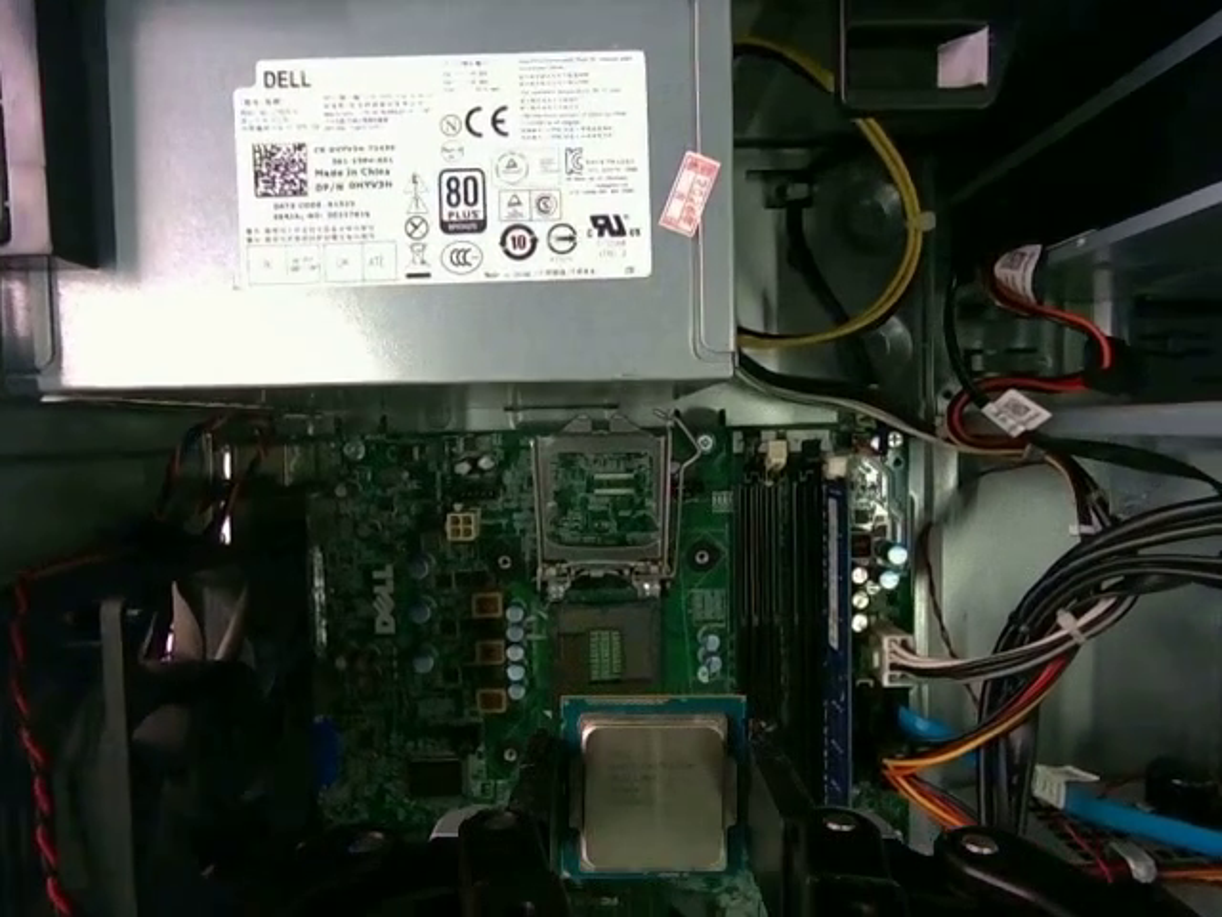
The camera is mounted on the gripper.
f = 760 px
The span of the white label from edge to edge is four centimetres.
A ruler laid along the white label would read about eight centimetres.
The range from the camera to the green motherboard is twenty-nine centimetres.
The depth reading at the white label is fourteen centimetres.
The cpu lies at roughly fifteen centimetres from the camera.
